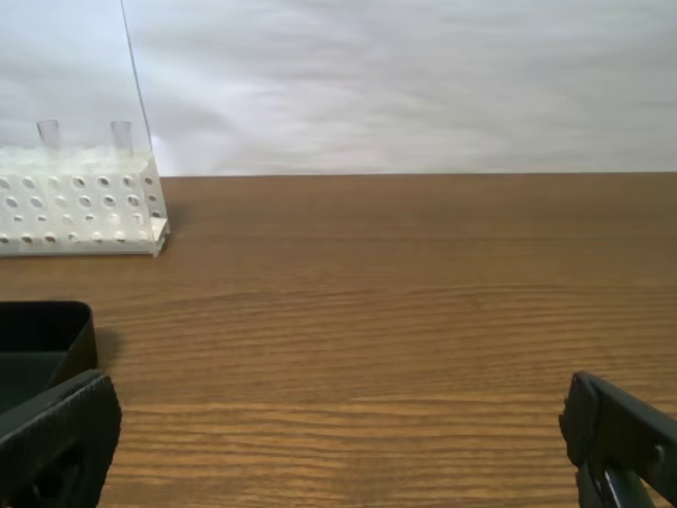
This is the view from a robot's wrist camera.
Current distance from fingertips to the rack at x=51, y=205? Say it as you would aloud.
Forty-three centimetres.
